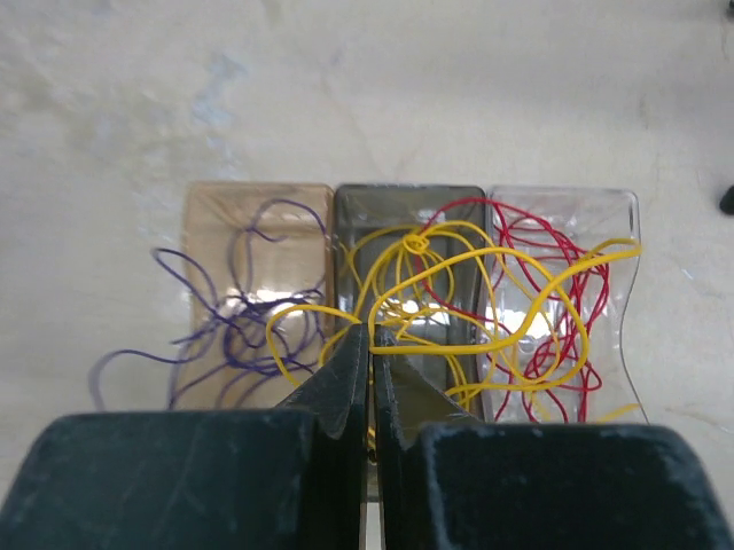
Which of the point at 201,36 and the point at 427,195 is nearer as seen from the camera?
the point at 427,195

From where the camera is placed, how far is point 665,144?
31.1 centimetres

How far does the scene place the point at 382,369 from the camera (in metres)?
0.102

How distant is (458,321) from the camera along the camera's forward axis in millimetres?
270

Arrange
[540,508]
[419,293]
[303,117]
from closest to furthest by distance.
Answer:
[540,508] < [419,293] < [303,117]

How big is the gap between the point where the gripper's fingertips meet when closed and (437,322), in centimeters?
13.3

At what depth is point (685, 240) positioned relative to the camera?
0.299 m

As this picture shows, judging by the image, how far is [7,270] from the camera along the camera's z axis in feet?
1.008

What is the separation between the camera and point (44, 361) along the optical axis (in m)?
0.296

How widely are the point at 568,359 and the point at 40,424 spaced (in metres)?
0.342

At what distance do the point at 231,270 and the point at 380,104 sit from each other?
15.7cm

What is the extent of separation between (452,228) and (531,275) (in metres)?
0.079

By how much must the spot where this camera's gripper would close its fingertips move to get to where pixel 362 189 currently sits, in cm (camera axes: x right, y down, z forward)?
(-0.6, -6.7, 9.2)

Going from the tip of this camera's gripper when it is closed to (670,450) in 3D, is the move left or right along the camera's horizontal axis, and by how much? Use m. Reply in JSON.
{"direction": "right", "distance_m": 0.022}

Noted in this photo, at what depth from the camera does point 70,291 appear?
0.996 feet

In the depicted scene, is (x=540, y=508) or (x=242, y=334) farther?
(x=242, y=334)

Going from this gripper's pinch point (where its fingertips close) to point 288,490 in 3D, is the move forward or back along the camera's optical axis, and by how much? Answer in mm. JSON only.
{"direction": "back", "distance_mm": 118}

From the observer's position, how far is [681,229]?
30.0 centimetres

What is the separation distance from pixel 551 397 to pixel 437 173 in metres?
0.164

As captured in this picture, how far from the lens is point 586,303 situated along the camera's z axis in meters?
0.287

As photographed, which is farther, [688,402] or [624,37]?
[624,37]

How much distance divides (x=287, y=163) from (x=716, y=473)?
0.339 meters

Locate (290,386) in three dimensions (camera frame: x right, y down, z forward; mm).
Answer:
(-54, 67, 287)

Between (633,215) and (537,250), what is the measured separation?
0.238ft

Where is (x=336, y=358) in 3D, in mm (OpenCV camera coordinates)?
(-10, 19, 111)

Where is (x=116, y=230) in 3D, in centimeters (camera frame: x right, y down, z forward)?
(-18.0, -3.5, 31.0)

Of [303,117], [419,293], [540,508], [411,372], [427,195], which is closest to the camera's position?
[540,508]
